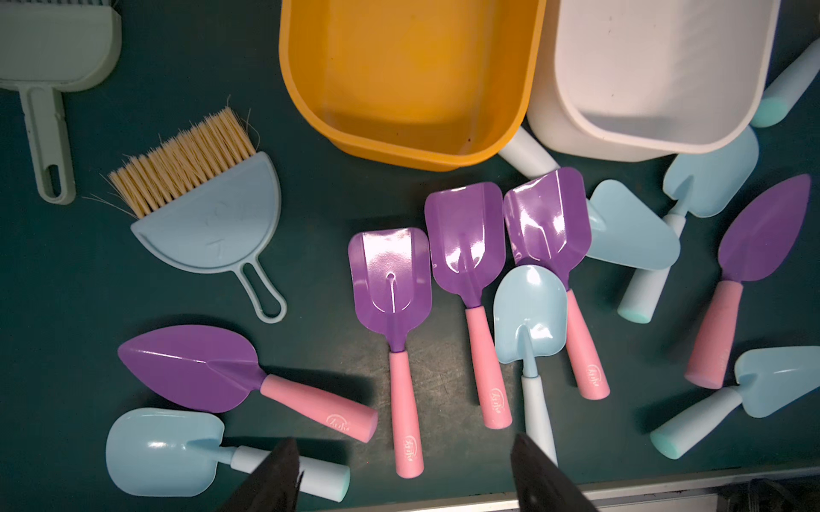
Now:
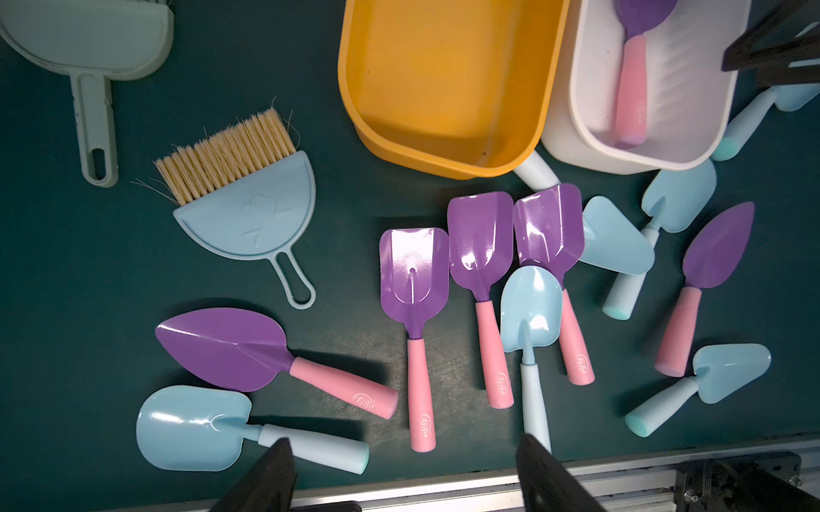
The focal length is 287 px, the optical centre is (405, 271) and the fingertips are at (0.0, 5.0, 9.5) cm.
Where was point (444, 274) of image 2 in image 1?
[426, 279]
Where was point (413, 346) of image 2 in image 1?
[395, 360]
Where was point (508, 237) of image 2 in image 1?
[499, 234]
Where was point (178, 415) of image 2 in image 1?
[148, 439]
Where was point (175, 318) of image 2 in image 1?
[139, 337]
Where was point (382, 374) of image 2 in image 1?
[364, 391]
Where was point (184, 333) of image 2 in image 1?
[149, 352]
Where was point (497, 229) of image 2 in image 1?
[486, 225]
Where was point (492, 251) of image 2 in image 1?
[482, 250]
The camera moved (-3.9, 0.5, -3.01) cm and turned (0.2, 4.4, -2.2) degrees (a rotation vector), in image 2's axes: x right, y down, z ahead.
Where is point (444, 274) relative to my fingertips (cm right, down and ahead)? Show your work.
Match in image 1: (426, 279)
Lens distortion: small
With the camera's turn undone = (426, 279) rotated by (-0.2, -4.4, 2.2) degrees = (404, 280)
Parallax in x = 404 − 444 = -40 px
Pixels from centre = 404 − 405 = -1 px
Depth = (focal length × move right − pixels from centre × move ahead) ÷ parallax = (287 × (-3.9) − (-1) × (-3.01)) ÷ (-40) = (-1119.3 − 3.01) ÷ (-40) = -1122.31 ÷ (-40) = 28.1 cm
Right of the camera = (x − centre x) × depth ÷ focal length = (444 − 405) × 28.1 ÷ 287 = 3.8 cm
Down from the camera = (y − centre y) × depth ÷ focal length = (274 − 271) × 28.1 ÷ 287 = 0.3 cm
From the fingertips = (right, down, depth) − fingertips = (3.8, 0.3, 28.1) − (0.0, 5.0, 9.5) = (3.8, -4.7, 18.6) cm
Between the fingers? no
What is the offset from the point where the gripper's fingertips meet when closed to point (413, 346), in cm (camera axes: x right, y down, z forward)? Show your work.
Match in image 1: (395, 360)
Lens distortion: small
With the camera's turn undone = (395, 360) rotated by (-0.2, -4.4, 2.2) degrees = (369, 361)
Parallax in x = 369 − 413 = -44 px
Pixels from centre = 369 − 405 = -36 px
Depth = (focal length × move right − pixels from centre × move ahead) ÷ parallax = (287 × (-3.9) − (-36) × (-3.01)) ÷ (-44) = (-1119.3 − 108.36) ÷ (-44) = -1227.66 ÷ (-44) = 27.9 cm
Right of the camera ≈ 0.8 cm
Down from the camera ≈ 6.8 cm
From the fingertips = (right, down, depth) − fingertips = (0.8, 6.8, 27.9) − (0.0, 5.0, 9.5) = (0.8, 1.8, 18.4) cm
Between the fingers? no
